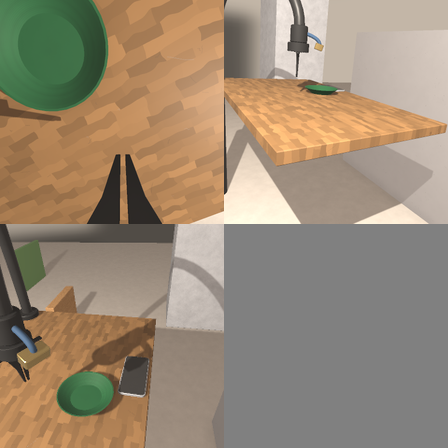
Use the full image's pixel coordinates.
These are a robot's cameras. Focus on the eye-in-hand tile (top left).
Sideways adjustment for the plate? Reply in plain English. The left-right offset of the plate with respect to the end effector is 10.1 centimetres left.
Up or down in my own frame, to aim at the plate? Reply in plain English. To point right at the plate, the image-frame shift for the gripper is up.
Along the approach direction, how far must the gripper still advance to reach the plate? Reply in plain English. The axial distance from the jaws to the plate is 6.8 centimetres.
